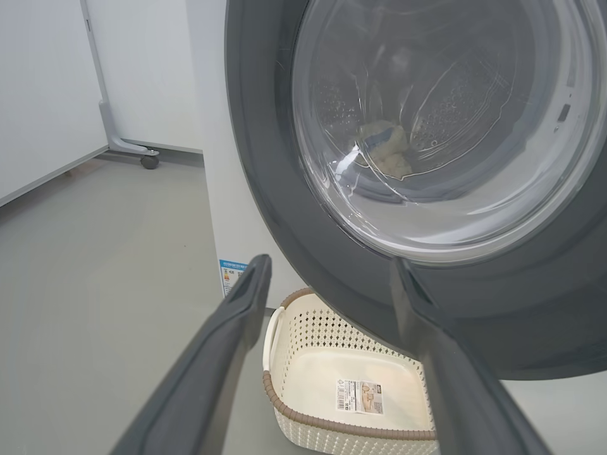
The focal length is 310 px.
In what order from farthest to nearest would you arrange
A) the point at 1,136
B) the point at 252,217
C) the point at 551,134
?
the point at 1,136
the point at 252,217
the point at 551,134

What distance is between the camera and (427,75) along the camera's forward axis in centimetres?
36.6

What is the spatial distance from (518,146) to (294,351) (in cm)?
48.8

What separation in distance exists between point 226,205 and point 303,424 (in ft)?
1.095

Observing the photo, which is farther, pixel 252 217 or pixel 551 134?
pixel 252 217

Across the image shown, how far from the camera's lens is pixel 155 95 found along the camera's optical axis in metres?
1.077

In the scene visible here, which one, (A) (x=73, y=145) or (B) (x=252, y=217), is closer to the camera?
(B) (x=252, y=217)

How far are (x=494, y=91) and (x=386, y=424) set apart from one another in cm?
50.7

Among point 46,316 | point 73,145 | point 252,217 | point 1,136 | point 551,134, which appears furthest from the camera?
point 73,145

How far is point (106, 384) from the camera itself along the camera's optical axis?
54.5cm

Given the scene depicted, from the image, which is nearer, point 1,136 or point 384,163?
point 384,163

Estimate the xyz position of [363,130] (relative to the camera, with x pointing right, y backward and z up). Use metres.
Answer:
(0.084, -0.425, 0.136)

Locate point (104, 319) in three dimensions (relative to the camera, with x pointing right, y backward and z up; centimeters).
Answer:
(-40.5, -65.4, -18.7)

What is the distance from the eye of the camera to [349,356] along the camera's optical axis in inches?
22.88

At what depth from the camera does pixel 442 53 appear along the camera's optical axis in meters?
0.346

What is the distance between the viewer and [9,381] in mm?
543

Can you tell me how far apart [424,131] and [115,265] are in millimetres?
762

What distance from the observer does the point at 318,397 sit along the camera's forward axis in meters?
0.520

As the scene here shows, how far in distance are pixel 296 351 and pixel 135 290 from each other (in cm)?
40.0

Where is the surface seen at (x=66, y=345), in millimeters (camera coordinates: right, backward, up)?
(-445, -601, -223)

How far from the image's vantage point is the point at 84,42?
3.304ft

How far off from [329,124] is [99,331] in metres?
0.594

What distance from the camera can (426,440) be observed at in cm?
35.3
